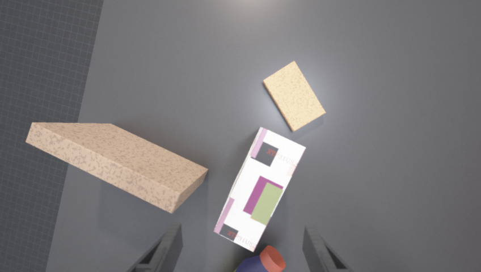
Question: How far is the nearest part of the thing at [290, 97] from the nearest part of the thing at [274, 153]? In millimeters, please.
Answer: Around 14 mm.

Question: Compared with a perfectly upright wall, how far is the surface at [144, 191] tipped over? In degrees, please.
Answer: Around 90 degrees.

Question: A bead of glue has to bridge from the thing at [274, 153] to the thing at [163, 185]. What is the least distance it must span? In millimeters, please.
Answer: Around 40 mm.

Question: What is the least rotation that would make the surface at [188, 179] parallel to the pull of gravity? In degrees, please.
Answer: Around 0 degrees.

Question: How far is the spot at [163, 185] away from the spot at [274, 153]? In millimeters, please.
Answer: Around 104 mm.

